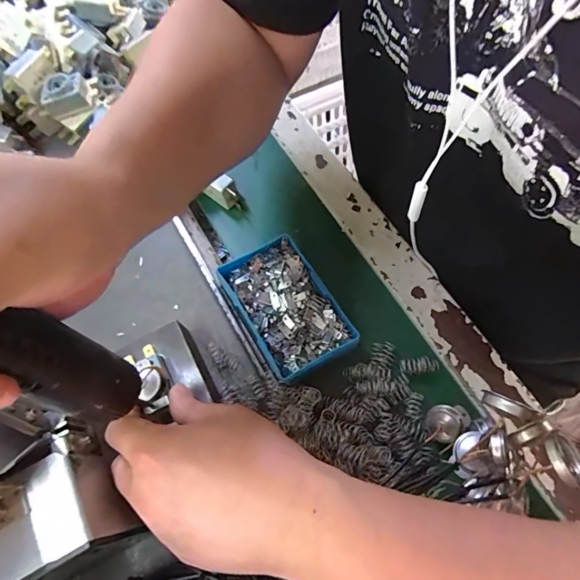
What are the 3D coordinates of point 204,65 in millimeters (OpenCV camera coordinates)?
(-49, -128, 252)

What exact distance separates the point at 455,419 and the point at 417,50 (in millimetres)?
234

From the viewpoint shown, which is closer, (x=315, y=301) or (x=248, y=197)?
(x=315, y=301)

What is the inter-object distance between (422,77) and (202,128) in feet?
0.438

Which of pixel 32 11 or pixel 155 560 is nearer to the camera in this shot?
pixel 155 560

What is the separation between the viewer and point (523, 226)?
1.013 ft

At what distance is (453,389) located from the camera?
0.297 meters

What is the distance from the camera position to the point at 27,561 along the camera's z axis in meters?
0.189

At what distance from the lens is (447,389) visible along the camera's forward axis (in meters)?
0.298

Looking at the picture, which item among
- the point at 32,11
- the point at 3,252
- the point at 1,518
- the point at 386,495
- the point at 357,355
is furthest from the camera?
the point at 32,11

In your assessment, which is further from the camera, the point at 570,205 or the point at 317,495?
the point at 570,205

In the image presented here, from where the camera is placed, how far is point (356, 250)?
36.3 centimetres

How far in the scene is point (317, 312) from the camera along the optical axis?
1.085 feet

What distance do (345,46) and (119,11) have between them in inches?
11.73

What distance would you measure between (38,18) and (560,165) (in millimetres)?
510

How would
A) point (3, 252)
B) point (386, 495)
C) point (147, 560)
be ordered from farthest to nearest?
point (147, 560) → point (386, 495) → point (3, 252)

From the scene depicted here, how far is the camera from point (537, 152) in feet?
0.704

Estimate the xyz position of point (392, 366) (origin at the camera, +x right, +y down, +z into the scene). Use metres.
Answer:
(0.081, 0.061, 0.308)

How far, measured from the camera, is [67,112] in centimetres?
38.8

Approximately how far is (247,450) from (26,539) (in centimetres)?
12.0

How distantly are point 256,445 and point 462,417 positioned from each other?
6.48 inches

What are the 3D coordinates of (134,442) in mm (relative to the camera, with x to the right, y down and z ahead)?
(-77, 77, 199)

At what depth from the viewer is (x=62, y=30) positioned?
1.496 feet
